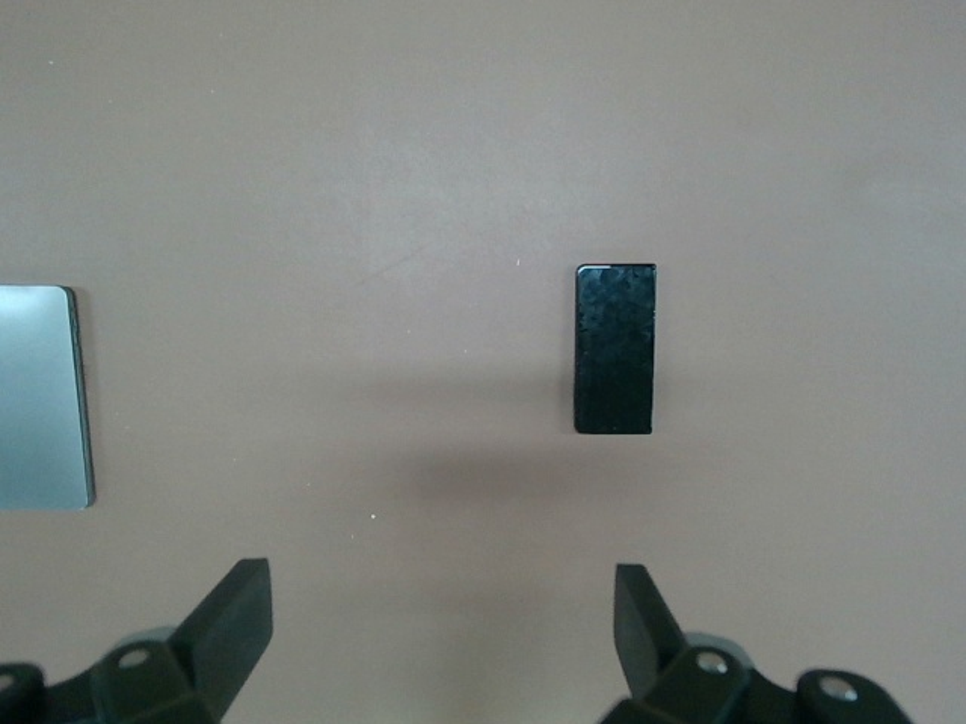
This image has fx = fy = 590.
- alignment move for the phone at x=615, y=293? No need to be exact.
- 0.13 meters right / 0.08 meters up
- Would moving the gripper 0.2 meters in its pointing direction leave it still before the phone at x=615, y=293? Yes or no?
- yes
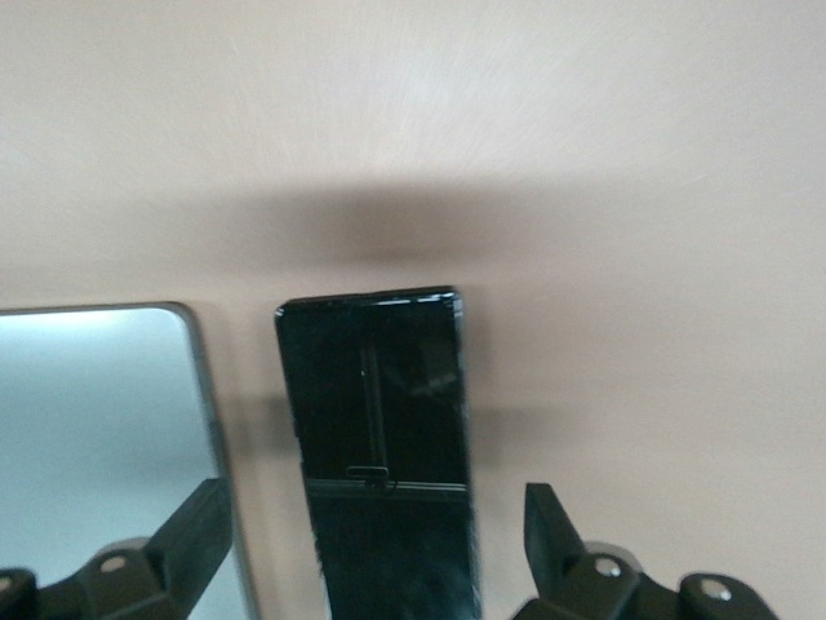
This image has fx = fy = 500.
- alignment move for the phone at x=374, y=368? No need to be exact.
- 0.00 meters left / 0.04 meters up
- Would moving the gripper 0.008 meters in its pointing direction leave it still before the phone at x=374, y=368? Yes or no?
- yes
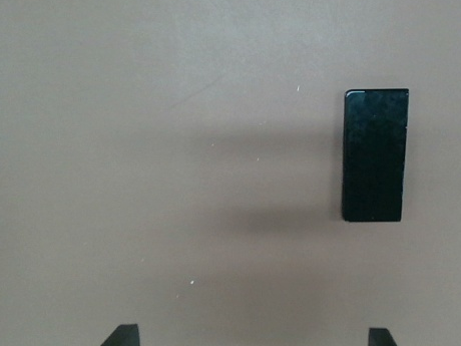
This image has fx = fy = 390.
- alignment move for the phone at x=375, y=122? No need to be exact.
- 0.12 meters right / 0.11 meters up
- Would moving the gripper 0.5 meters in its pointing direction leave it still before the phone at x=375, y=122? Yes or no?
- no
